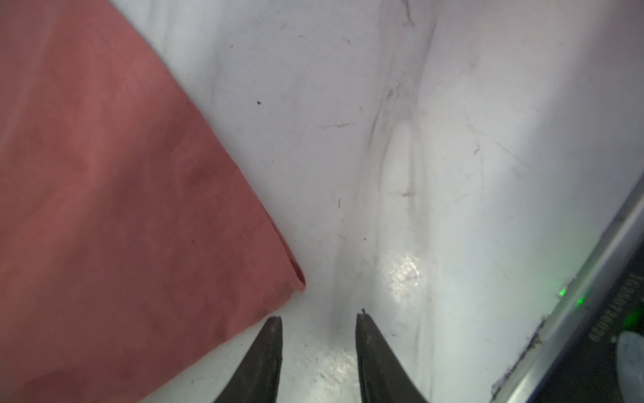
Q1. If the photo were rotated 180 degrees, which side would the marble near (x=430, y=135) end up on, left or right?
A1. left

Q2. If this photo were flipped top-to-bottom, on which side of centre would the red cloth near (x=146, y=259) be: left or right?
A2. left

